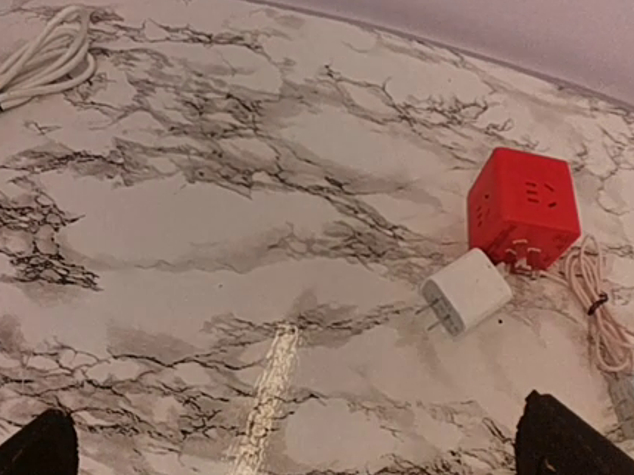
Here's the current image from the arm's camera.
From the jaws, the red socket cube seen at <521, 202> is off to the right as seen in the photo.
Horizontally, the white adapter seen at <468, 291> falls on this side of the gripper in the photo: right
Vertical direction in the photo, the white adapter to the red socket cube seen at <521, 202>: up.
